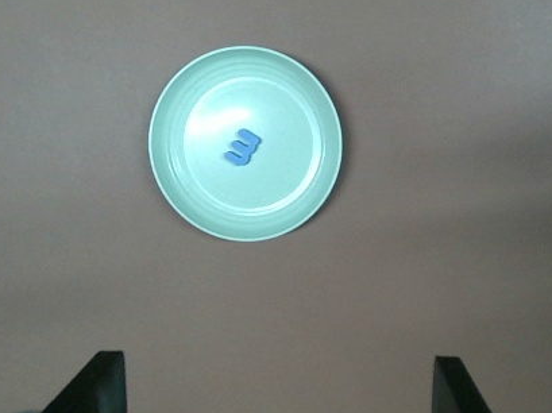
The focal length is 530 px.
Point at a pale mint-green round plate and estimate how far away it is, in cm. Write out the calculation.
Pixel: (244, 124)
Opposite edges: (245, 46), (245, 240)
Size in pixels = 240 - 46 = 194 px
Actual size ≈ 20.0 cm
Distance = focal length × actual size / size in pixels = 530 × 20.0 / 194 = 54.6 cm
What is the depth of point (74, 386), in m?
0.126
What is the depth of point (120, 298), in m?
0.588
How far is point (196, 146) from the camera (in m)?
0.557
